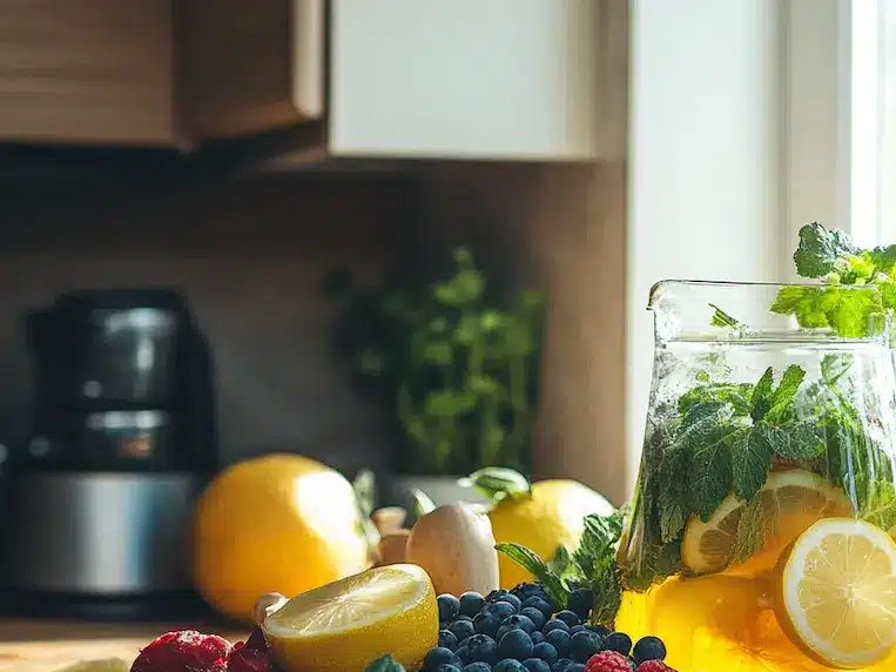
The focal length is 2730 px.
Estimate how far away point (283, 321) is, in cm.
197.7
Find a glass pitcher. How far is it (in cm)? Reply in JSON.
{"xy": [790, 501], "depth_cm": 113.3}
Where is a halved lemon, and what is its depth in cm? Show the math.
Location: (357, 623)
Edges: (269, 645), (435, 603)
Size in pixels = √((435 - 269)² + (645 - 603)²) = 171 px
Real size ≈ 7.1 cm
Depth = focal length × real size / size in pixels = 2730 × 7.1 / 171 = 113.4 cm
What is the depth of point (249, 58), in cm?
161.2
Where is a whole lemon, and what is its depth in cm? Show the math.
Location: (275, 531)
Edges: (193, 565), (355, 497)
Size in pixels = √((355 - 193)² + (565 - 497)²) = 176 px
Real size ≈ 9.8 cm
Depth = focal length × real size / size in pixels = 2730 × 9.8 / 176 = 152.0 cm
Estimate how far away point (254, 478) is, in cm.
153.3
